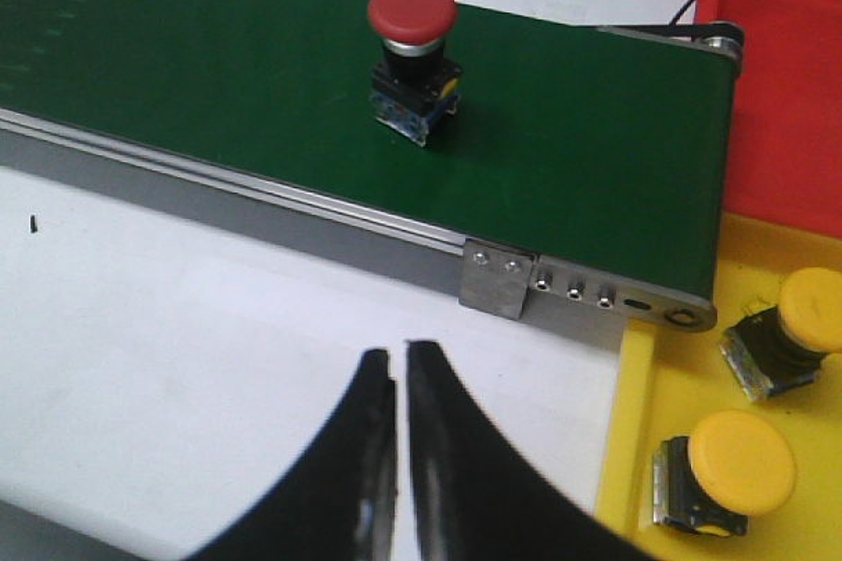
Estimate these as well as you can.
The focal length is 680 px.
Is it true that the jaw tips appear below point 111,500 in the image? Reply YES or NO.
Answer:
NO.
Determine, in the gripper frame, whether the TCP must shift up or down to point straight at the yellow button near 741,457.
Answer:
Go down.
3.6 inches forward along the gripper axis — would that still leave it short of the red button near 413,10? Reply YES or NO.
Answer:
YES.
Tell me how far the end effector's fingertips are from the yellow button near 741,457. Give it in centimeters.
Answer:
The yellow button near 741,457 is 19.4 centimeters away.
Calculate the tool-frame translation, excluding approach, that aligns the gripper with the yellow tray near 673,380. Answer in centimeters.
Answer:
Move the gripper 13.6 centimeters to the right and 13.0 centimeters down.
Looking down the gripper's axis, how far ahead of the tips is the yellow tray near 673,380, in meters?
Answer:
Something like 0.198 meters.
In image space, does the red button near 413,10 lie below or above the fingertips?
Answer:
The red button near 413,10 appears above the fingertips in the picture.
